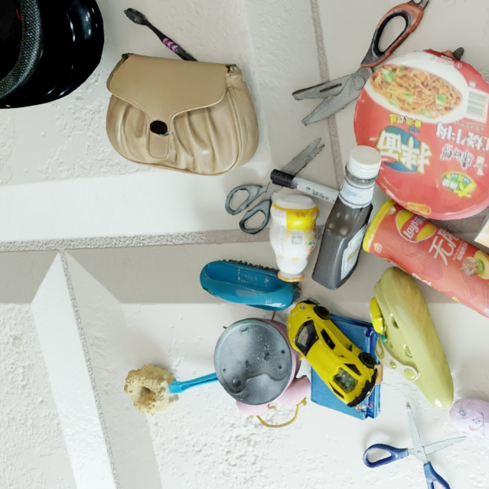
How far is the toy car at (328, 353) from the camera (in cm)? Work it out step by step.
Edges: (291, 310), (372, 391)
Physical size parallel to the image plane ≈ 14.8 cm
Size in pixels = √((372 − 291)² + (391 − 310)²) = 115 px
Focal length ≈ 700 px
Depth = focal length × physical size ÷ size in pixels = 700 × 14.8 ÷ 115 = 90.1 cm
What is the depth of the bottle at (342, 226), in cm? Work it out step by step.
Edges: (369, 147), (327, 288)
Physical size parallel to the image plane ≈ 17.6 cm
Size in pixels = √((369 − 327)² + (288 − 147)²) = 147 px
Depth = focal length × physical size ÷ size in pixels = 700 × 17.6 ÷ 147 = 83.8 cm
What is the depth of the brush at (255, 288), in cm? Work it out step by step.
Edges: (200, 274), (299, 296)
Physical size parallel to the image plane ≈ 13.8 cm
Size in pixels = √((299 − 200)² + (296 − 274)²) = 101 px
Depth = focal length × physical size ÷ size in pixels = 700 × 13.8 ÷ 101 = 95.6 cm
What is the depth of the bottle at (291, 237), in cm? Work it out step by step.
Edges: (296, 193), (289, 282)
Physical size parallel to the image plane ≈ 11.5 cm
Size in pixels = √((296 − 289)² + (282 − 193)²) = 89 px
Depth = focal length × physical size ÷ size in pixels = 700 × 11.5 ÷ 89 = 90.4 cm
